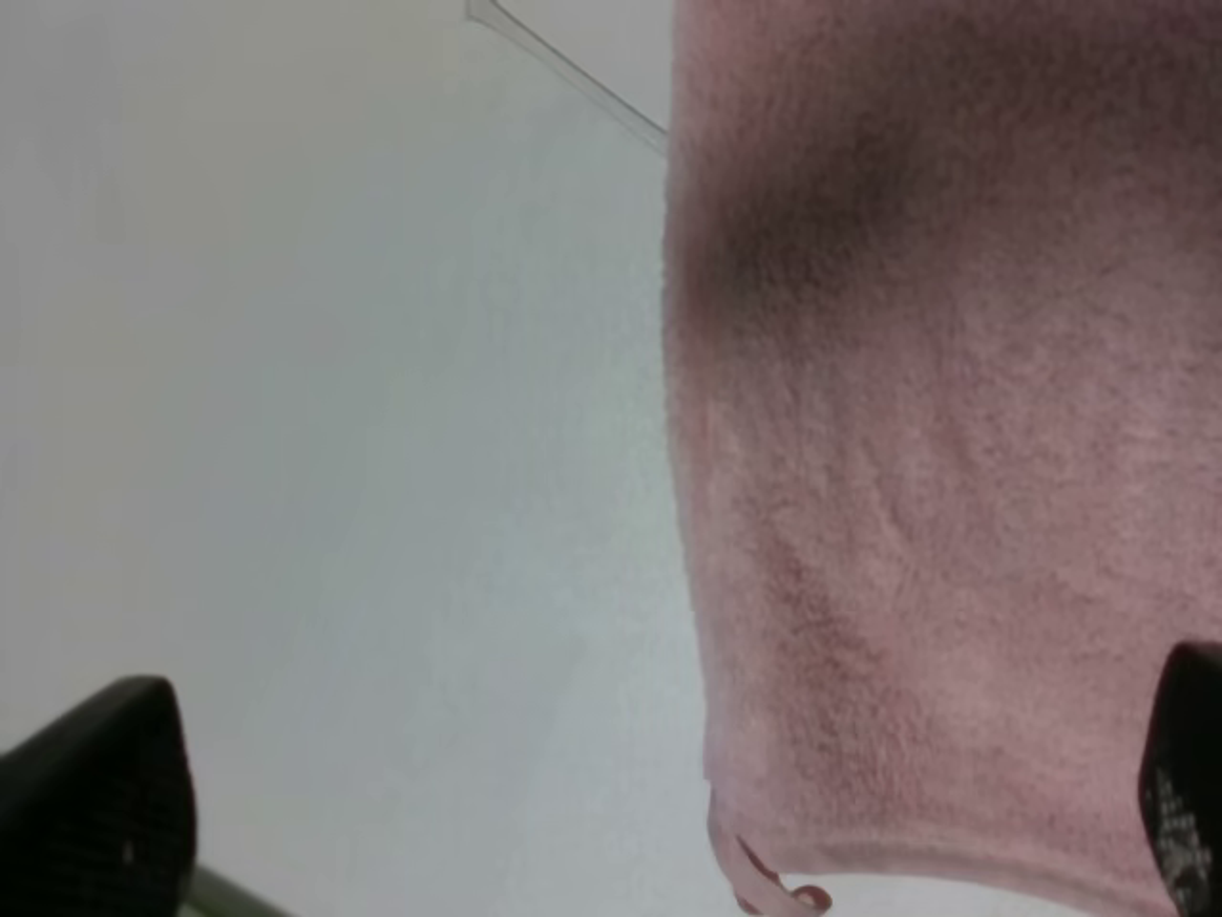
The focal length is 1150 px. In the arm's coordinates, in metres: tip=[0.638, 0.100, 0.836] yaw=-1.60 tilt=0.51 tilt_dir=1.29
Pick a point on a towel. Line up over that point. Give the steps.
Towel: at (944, 224)
Going straight down, the gripper lands at: (858, 538)
Gap right in the picture ~ 0.011 m
Gap up in the picture ~ 0.049 m
Picture right, in the arm's axes = (cos(yaw), sin(yaw)) = (cos(-1.60), sin(-1.60)) = (-0.029, -1.000)
Picture up, in the arm's axes = (-sin(yaw), cos(yaw)) = (1.000, -0.029)
Move = gap right * picture right + gap up * picture up = 0.011 * (-0.029, -1.000) + 0.049 * (1.000, -0.029) = (0.049, -0.012) m
Target = tip + move = (0.638, 0.100) + (0.049, -0.012) = (0.687, 0.088) m
Distance to move = sqrt(0.049**2 + (-0.012)**2) = 0.050 m
Lined up already (within 0.02 m)? 0.050 >= 0.02, so no
